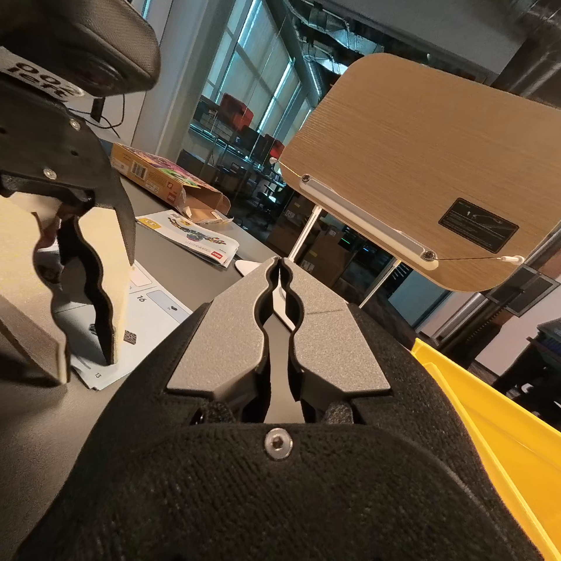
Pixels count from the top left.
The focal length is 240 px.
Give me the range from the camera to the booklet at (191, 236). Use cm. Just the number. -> 36.6
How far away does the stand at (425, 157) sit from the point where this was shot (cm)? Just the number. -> 30.6
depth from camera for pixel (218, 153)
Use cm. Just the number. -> 408.4
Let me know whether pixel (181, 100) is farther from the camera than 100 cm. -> Yes.
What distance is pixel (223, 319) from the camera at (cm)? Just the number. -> 8.9
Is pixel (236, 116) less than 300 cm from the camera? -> No.
